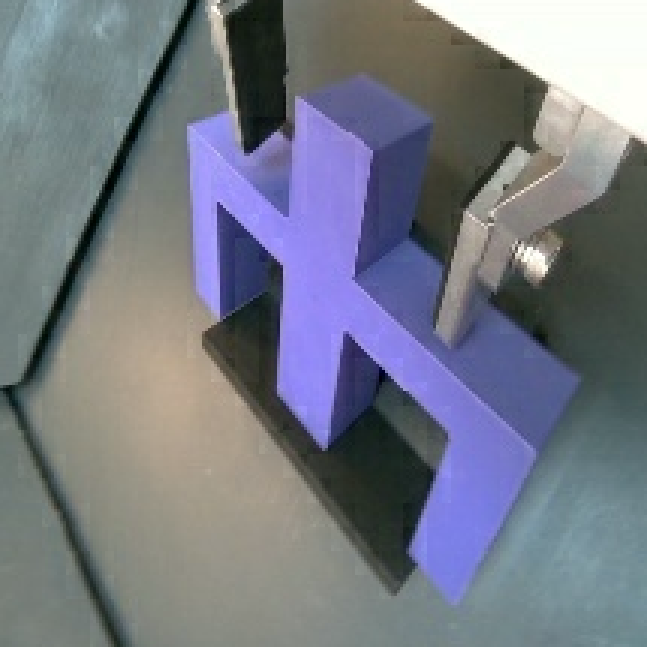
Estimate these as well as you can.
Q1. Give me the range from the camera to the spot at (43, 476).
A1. It's 12.7 inches away.

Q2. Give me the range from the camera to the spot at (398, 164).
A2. It's 5.4 inches away.

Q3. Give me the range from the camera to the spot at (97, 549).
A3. It's 11.5 inches away.

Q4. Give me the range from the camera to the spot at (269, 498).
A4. It's 9.3 inches away.

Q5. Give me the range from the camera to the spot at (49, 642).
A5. It's 10.4 inches away.

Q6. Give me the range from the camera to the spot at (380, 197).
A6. It's 5.4 inches away.

